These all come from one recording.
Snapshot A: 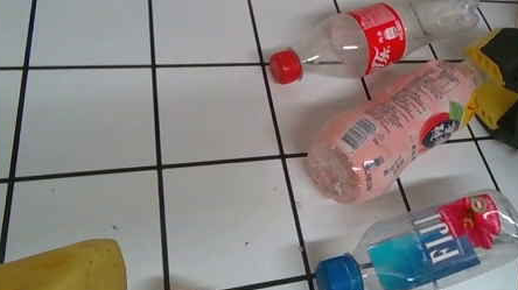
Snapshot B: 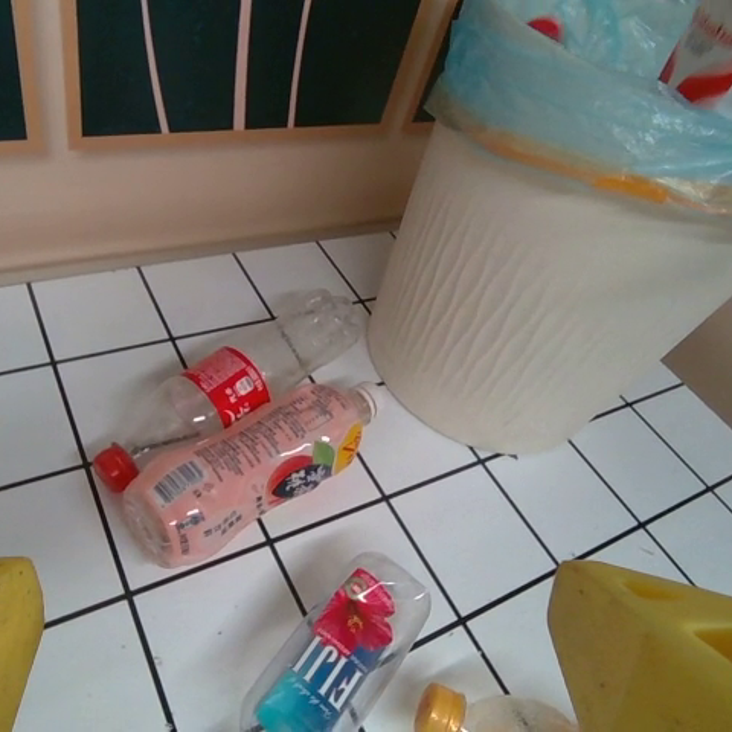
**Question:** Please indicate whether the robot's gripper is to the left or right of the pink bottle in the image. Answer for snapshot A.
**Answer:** left

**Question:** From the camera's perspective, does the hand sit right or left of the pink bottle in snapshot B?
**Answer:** right

